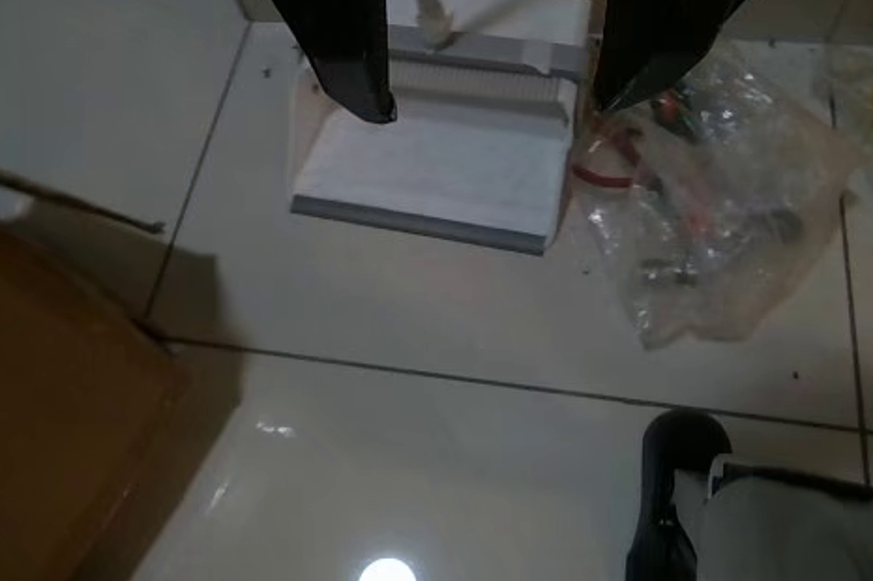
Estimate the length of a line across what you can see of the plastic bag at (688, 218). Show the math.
True size ≈ 19.5 cm
Edge pixels: (608, 265), (835, 133)
Size in pixels = sqrt((835 - 608)^2 + (265 - 133)^2) = 263 px
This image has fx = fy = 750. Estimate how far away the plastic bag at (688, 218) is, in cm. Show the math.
Distance from the camera = focal length * true size / size in pixels = 750 * 19.5 / 263 = 55.6 cm
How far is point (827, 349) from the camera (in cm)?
55.5
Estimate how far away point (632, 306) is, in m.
0.577
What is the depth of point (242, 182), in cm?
68.9
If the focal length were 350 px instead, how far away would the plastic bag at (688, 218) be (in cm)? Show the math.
Distance from the camera = focal length * true size / size in pixels = 350 * 19.5 / 263 = 26.0 cm
